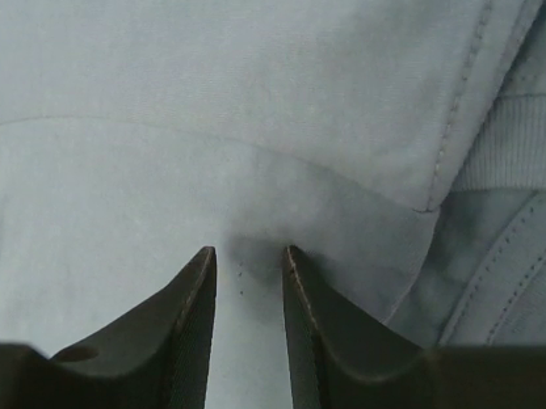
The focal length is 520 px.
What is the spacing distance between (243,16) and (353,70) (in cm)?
3.7

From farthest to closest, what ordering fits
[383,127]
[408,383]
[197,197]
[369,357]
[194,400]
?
[197,197] → [383,127] → [194,400] → [369,357] → [408,383]

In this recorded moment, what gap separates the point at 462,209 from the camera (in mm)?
120

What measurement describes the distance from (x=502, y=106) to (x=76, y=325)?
0.619 feet

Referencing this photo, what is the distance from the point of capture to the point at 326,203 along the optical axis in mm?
139

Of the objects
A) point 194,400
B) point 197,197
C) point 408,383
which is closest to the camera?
point 408,383

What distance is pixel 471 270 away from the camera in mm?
121

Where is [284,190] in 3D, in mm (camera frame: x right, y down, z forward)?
(3, -4, 144)

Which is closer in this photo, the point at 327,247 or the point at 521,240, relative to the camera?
the point at 521,240

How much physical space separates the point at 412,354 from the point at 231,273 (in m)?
0.093

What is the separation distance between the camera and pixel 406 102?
0.392 ft

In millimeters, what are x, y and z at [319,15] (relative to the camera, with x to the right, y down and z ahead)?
(11, -46, 125)

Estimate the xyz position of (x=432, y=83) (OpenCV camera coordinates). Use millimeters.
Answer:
(35, -27, 115)

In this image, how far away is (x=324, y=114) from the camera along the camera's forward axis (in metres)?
0.130

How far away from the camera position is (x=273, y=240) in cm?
15.0

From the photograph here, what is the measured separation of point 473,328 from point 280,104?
0.072 meters

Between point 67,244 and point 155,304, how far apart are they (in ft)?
0.430

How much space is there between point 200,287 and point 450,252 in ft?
0.195

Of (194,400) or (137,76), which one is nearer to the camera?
(194,400)

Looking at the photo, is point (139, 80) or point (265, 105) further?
point (139, 80)

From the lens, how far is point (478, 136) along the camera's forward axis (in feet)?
0.373

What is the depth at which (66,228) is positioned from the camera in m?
0.211

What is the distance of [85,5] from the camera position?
0.562 ft
